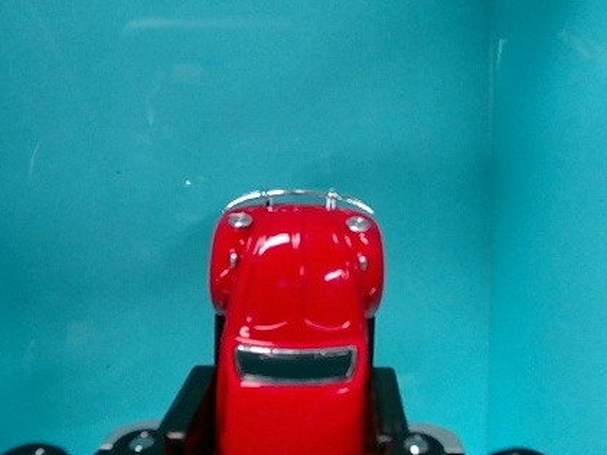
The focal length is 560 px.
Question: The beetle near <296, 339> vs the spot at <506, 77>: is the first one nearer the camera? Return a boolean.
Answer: True

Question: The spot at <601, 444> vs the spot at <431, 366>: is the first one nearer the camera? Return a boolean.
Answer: True

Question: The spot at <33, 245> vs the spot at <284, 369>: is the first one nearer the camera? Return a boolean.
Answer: False

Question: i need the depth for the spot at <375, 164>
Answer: 194 millimeters

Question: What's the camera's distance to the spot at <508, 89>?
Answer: 184 millimeters

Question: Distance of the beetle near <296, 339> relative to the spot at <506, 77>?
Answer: 116 millimeters

